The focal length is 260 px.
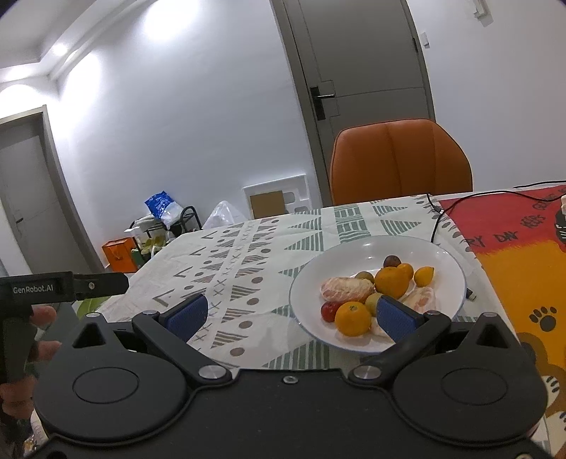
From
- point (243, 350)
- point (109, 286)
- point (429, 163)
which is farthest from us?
point (429, 163)

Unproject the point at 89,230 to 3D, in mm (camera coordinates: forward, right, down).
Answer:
(2209, -2134, -29)

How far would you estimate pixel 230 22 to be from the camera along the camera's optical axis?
1.349 m

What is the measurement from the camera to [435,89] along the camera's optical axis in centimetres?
129.4

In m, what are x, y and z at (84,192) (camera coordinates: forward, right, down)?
(2.143, -2.178, -0.425)

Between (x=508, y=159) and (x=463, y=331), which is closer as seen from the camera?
(x=463, y=331)

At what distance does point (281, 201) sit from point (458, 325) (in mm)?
1780

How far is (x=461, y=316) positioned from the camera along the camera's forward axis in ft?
0.781

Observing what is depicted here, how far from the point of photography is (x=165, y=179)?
6.400 ft

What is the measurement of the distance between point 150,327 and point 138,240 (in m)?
2.330

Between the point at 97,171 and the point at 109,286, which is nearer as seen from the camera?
the point at 109,286

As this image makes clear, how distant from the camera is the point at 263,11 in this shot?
4.237 feet

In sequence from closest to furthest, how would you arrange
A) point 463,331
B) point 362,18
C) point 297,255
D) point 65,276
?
1. point 463,331
2. point 65,276
3. point 297,255
4. point 362,18

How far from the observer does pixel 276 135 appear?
168.6 cm

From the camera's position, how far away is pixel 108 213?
219.0 cm

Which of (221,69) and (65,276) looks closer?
(65,276)

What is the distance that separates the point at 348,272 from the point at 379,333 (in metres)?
0.117

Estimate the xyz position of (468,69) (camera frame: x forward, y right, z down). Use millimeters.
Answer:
(840, 824, -761)

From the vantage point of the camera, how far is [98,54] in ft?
4.852

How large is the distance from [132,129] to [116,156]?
0.324m

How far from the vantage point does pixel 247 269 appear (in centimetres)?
43.3

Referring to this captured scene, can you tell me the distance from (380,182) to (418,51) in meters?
1.256

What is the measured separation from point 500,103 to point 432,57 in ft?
2.294
